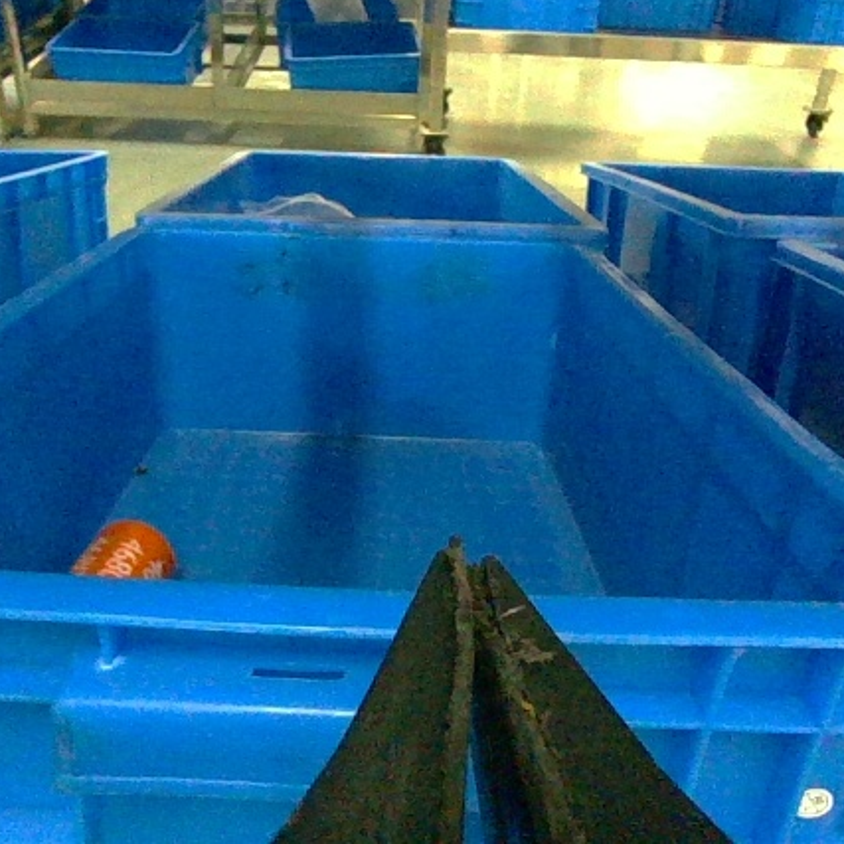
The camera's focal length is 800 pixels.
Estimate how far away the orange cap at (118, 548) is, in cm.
41.4
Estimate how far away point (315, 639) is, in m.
0.174
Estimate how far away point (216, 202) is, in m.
0.774
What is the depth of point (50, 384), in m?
0.398
